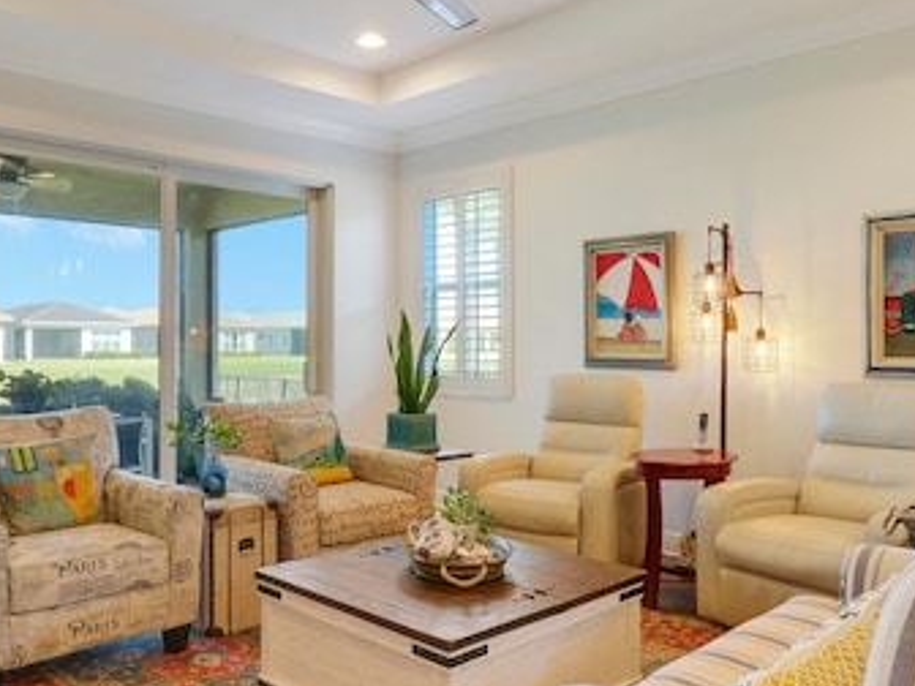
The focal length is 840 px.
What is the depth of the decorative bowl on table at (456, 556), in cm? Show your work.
Edge pixels: (404, 540), (505, 570)
True span ≈ 32.8 cm
Span in the image = √((505 - 404)² + (570 - 540)²) = 105 px
Depth = focal length × true span / span in the image = 840 × 32.8 / 105 = 262.4 cm
